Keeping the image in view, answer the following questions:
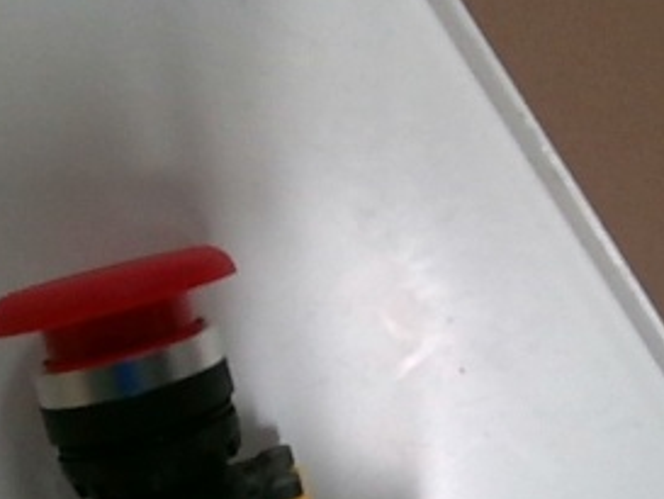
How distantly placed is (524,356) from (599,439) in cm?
2.1

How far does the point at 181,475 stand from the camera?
13.8 cm

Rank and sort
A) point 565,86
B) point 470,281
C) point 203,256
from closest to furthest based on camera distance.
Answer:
point 203,256
point 470,281
point 565,86

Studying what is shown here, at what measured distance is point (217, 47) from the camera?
16.3 cm

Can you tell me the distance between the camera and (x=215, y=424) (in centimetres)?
14.1

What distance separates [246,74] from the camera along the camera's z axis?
0.538 feet

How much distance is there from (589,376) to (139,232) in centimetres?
8.4

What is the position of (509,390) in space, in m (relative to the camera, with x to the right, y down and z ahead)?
(0.032, 0.026, 0.170)

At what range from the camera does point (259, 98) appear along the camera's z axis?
164mm

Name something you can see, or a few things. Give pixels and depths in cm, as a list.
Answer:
- button (139, 424): 13.5 cm

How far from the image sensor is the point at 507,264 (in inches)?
6.66

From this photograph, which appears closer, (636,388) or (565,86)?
(636,388)

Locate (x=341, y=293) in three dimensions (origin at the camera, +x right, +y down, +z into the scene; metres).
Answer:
(0.002, 0.008, 0.166)

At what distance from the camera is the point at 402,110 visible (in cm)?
16.7

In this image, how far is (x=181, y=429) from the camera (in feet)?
0.451

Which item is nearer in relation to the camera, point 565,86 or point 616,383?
point 616,383

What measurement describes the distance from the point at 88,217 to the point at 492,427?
8.0 centimetres
